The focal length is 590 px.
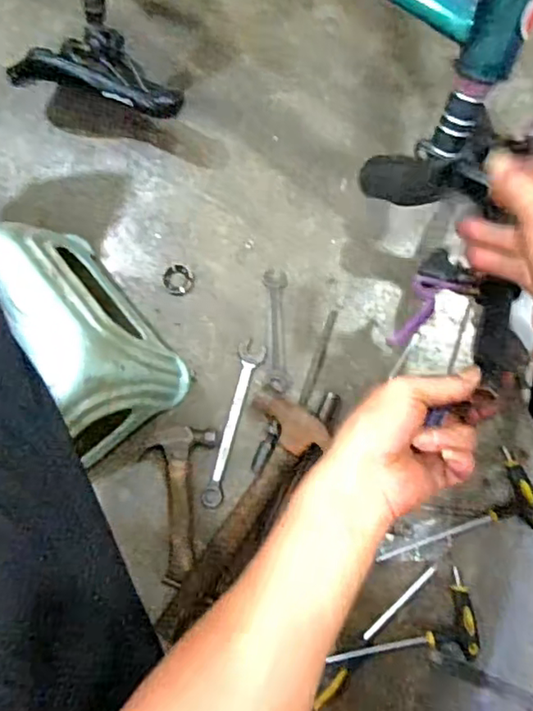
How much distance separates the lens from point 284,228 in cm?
79.7

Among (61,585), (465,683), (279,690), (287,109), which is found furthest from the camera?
(287,109)

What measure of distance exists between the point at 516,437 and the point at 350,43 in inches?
23.04

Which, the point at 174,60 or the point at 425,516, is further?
the point at 174,60

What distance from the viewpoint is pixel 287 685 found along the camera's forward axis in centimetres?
33.6

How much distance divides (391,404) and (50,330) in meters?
0.349

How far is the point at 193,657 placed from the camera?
1.108 feet

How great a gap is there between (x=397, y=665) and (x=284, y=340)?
0.424 m

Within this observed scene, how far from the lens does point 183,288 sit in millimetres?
800

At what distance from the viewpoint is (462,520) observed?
29.21 inches

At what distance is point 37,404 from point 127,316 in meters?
0.204

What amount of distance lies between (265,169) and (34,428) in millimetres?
468

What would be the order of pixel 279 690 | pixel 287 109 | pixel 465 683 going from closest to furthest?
pixel 279 690, pixel 465 683, pixel 287 109

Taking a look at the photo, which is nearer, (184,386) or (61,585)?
(61,585)

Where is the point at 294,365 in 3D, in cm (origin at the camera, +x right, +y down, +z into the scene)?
(3.7, 1.2, 77.9)

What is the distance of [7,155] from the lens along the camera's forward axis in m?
0.846

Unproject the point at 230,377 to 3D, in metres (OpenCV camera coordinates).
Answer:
(-0.048, 0.028, 0.781)

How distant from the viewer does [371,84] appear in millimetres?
817

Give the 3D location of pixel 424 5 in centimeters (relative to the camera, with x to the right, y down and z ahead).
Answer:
(13.7, -30.4, 50.0)

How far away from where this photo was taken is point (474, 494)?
0.743 meters

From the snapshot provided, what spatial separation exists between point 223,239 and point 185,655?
0.567m

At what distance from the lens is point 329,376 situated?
77.9cm

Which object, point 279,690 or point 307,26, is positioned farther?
point 307,26
